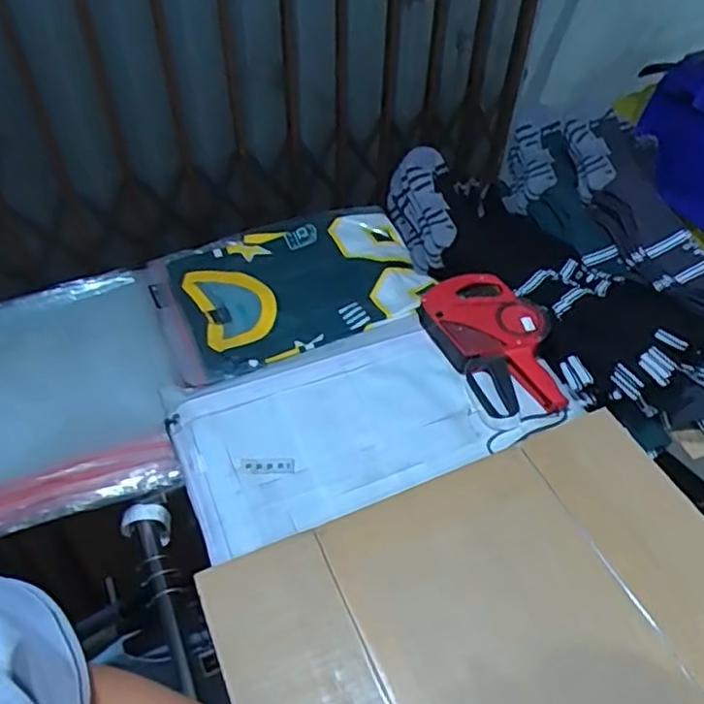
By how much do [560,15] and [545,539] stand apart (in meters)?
1.825

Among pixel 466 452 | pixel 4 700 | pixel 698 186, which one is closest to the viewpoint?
pixel 4 700

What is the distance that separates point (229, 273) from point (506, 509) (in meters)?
0.537

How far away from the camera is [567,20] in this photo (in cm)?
194.8

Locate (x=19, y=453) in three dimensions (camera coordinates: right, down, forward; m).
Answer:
(-0.421, 0.128, 0.834)

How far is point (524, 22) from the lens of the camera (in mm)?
2146

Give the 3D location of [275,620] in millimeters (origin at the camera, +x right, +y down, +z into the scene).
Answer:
(-72, 254, 624)

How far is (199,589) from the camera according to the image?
0.642 m

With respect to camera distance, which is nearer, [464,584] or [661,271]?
[464,584]

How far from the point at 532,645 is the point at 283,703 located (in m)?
0.234

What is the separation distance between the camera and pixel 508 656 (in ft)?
2.005

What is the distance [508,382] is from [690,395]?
30.1cm

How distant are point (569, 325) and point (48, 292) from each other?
0.813 m

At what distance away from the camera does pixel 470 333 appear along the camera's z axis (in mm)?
850

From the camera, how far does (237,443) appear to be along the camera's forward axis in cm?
76.5

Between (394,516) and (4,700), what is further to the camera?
(394,516)

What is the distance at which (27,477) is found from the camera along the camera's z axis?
0.801 m

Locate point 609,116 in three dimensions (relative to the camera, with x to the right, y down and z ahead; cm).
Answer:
(44.1, -40.3, 112.8)

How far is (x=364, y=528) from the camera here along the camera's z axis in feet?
2.270

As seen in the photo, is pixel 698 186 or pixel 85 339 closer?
pixel 85 339

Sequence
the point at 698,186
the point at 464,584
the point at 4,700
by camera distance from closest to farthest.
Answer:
the point at 4,700, the point at 464,584, the point at 698,186

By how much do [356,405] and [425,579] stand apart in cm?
23.6

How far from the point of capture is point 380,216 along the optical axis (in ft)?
3.514
